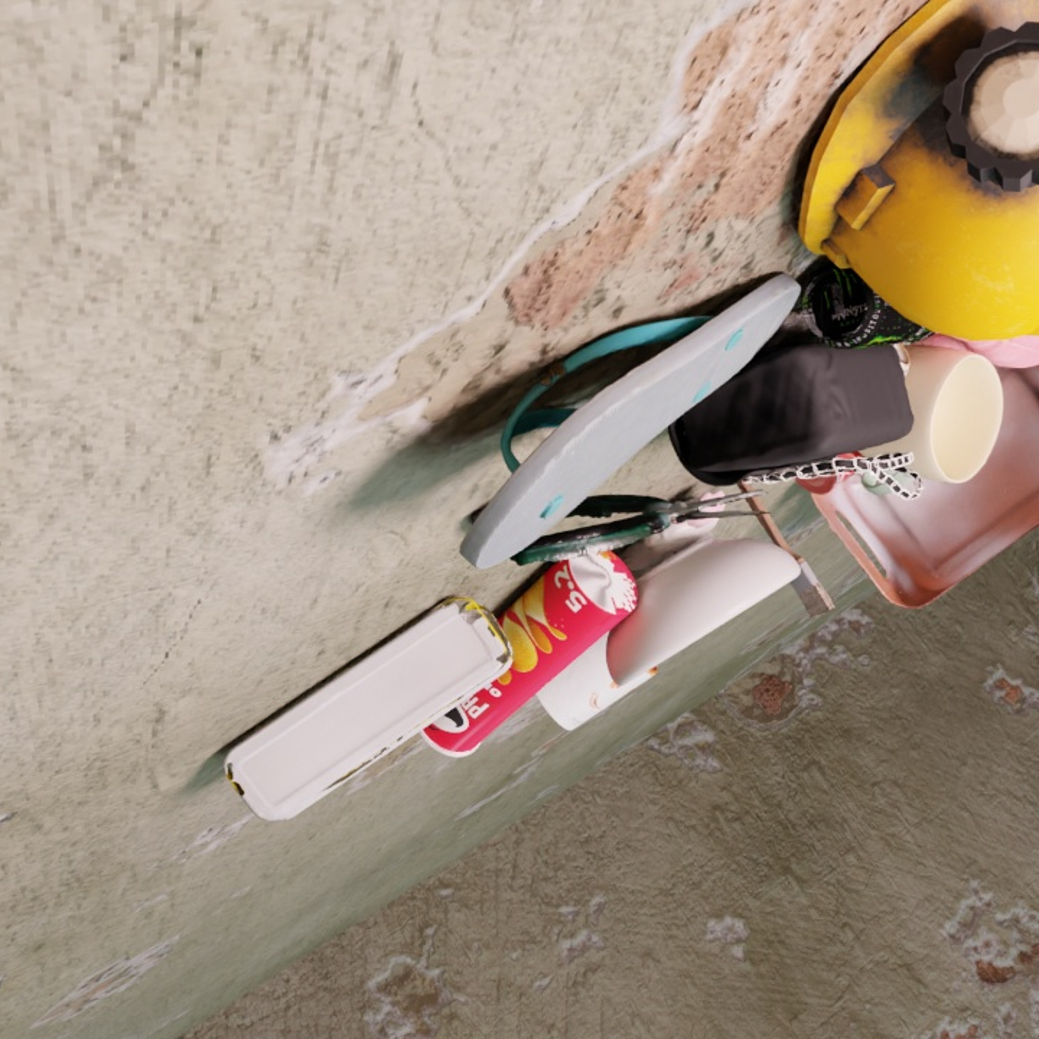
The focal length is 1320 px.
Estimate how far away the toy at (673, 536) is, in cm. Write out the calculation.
Opposite edges: (635, 575), (722, 491)
Actual size ≈ 10.1 cm
Size in pixels = √((722 - 635)² + (575 - 491)²) = 121 px
Distance from the camera = focal length · actual size / size in pixels = 1320 · 10.1 / 121 = 110.2 cm
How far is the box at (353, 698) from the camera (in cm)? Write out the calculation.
Opposite edges: (240, 796), (497, 621)
Actual size ≈ 21.9 cm
Size in pixels = √((497 - 240)² + (796 - 621)²) = 311 px
Distance from the camera = focal length · actual size / size in pixels = 1320 · 21.9 / 311 = 93.0 cm
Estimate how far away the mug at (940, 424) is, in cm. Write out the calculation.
Opposite edges: (973, 353), (923, 479)
Actual size ≈ 10.3 cm
Size in pixels = √((973 - 923)² + (479 - 353)²) = 136 px
Distance from the camera = focal length · actual size / size in pixels = 1320 · 10.3 / 136 = 100.0 cm
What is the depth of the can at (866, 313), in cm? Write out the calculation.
Opposite edges: (814, 260), (918, 341)
Actual size ≈ 8.2 cm
Size in pixels = √((918 - 814)² + (341 - 260)²) = 132 px
Distance from the camera = focal length · actual size / size in pixels = 1320 · 8.2 / 132 = 82.0 cm
